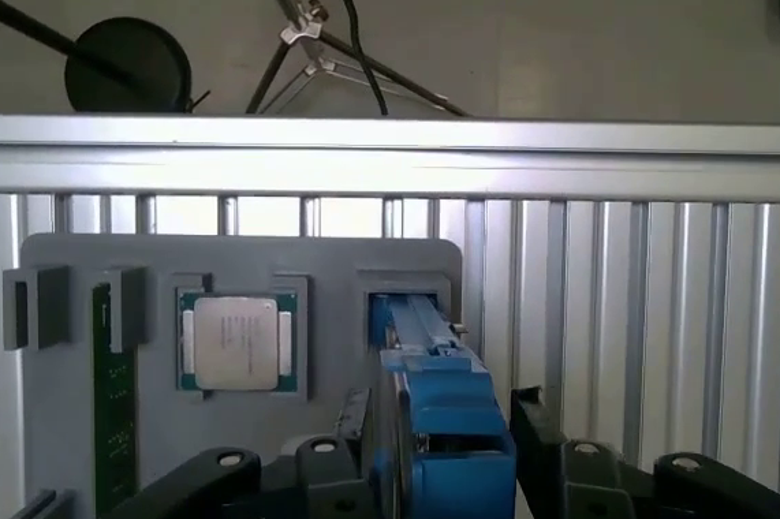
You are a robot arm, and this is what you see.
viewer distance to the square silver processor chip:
238 mm
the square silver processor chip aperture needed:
38 mm
